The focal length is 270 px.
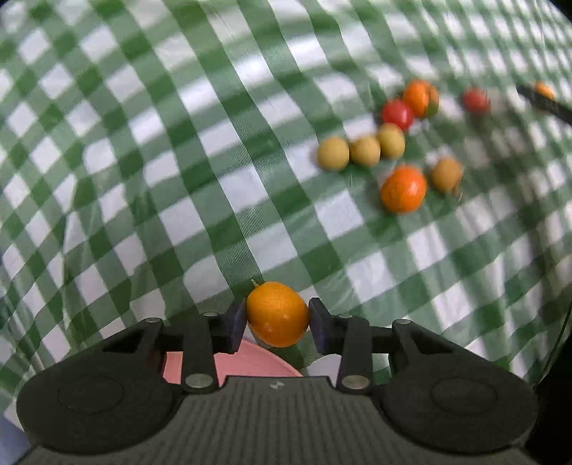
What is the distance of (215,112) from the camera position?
0.228m

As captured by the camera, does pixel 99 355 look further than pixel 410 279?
No

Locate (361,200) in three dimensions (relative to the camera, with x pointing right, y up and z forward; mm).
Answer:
(67, 31, 209)

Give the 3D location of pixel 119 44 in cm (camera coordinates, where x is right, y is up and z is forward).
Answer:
(-15.8, 19.1, 17.3)

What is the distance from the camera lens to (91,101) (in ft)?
0.655

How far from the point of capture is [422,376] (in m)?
0.055

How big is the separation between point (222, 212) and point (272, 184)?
47 millimetres

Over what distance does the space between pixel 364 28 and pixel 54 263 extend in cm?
42.5

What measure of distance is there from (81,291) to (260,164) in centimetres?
21.0

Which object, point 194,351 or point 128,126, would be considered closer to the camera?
point 194,351

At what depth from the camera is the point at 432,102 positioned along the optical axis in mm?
198

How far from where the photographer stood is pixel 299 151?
0.218 metres

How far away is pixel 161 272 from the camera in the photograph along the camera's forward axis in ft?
0.689

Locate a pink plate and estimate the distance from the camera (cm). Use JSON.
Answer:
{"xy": [247, 362], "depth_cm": 17.9}

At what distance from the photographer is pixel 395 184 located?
18.9 centimetres

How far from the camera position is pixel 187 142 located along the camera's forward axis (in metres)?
0.226

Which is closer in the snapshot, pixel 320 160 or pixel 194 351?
pixel 194 351

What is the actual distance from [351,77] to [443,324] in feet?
0.801
